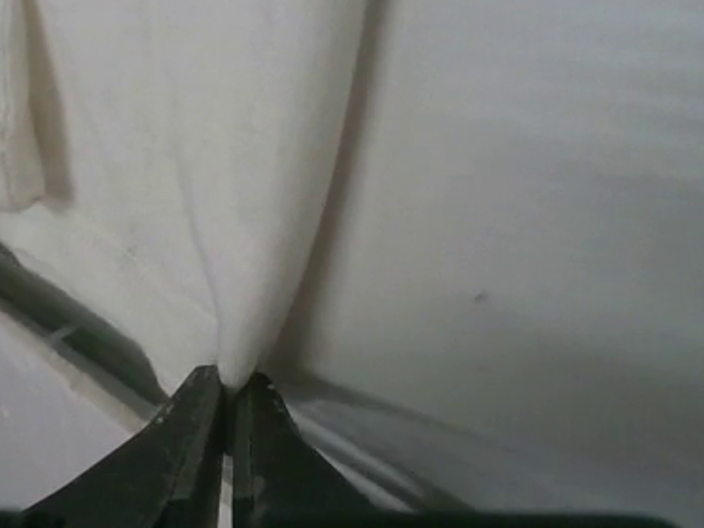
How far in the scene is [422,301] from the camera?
0.367 feet

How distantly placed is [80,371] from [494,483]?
0.425 feet

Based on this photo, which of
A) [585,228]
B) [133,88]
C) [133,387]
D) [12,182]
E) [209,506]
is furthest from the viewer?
[133,387]

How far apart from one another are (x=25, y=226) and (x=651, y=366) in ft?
0.509

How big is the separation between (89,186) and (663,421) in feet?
0.397

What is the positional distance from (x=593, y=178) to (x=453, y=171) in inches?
0.72

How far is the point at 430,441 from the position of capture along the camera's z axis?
0.404 feet

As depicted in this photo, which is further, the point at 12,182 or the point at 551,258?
the point at 12,182

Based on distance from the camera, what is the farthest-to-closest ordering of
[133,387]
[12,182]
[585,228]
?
[133,387] > [12,182] > [585,228]

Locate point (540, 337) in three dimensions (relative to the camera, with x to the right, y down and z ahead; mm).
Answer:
(25, 10, 103)

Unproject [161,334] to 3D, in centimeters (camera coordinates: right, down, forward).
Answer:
(-4.2, 1.5, 15.8)

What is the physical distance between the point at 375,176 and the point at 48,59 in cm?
8.6

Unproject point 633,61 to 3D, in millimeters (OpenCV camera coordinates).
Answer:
(29, -21, 83)

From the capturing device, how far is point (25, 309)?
0.744 ft

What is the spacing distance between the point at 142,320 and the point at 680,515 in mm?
111

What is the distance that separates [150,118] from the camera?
0.446 ft

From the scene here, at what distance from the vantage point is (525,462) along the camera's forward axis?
0.113 meters

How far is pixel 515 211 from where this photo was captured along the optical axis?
96 millimetres

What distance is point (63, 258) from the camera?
180mm

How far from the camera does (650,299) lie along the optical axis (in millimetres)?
92

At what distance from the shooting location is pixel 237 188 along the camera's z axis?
124 millimetres

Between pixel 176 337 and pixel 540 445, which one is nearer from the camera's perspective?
pixel 540 445

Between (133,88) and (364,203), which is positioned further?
(133,88)
